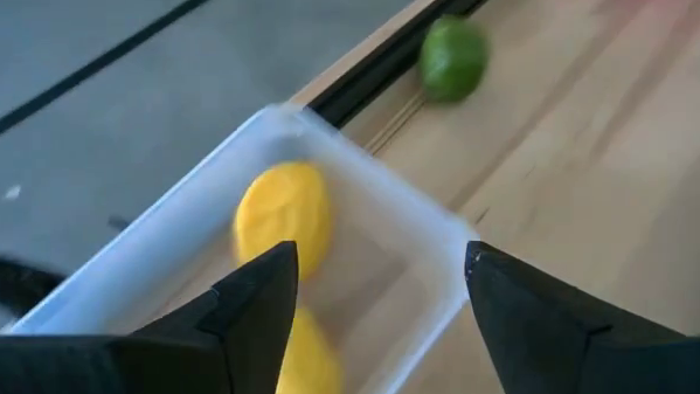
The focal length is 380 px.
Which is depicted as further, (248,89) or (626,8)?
(248,89)

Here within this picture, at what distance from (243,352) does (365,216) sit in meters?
0.17

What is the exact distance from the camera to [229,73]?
55.24 inches

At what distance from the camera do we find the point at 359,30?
4.828 ft

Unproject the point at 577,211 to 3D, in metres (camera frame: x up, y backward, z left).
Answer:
(-0.008, -0.227, -0.138)

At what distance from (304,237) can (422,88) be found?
5.87 inches

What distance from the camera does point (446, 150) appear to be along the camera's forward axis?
0.810ft

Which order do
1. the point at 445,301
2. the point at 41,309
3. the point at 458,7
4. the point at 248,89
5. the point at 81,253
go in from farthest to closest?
the point at 248,89, the point at 81,253, the point at 458,7, the point at 445,301, the point at 41,309

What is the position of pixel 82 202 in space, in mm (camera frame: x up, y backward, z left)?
(-19, -1209, 859)

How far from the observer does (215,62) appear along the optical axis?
4.682 feet

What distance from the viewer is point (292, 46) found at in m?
1.45

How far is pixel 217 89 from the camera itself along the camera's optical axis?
4.506ft

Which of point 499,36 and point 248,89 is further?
point 248,89

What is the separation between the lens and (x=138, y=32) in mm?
1505

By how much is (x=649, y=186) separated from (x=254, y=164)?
23.9 centimetres

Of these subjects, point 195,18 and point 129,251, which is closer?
point 129,251

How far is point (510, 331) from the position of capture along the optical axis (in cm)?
8.2

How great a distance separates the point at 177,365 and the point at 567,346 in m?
0.06

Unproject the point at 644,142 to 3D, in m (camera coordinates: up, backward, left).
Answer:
(0.036, -0.246, -0.195)

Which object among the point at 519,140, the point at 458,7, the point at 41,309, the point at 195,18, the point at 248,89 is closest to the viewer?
the point at 41,309

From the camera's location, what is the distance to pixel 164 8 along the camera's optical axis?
155.8cm

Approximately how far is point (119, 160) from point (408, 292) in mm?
1340

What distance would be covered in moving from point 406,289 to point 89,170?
138.6cm
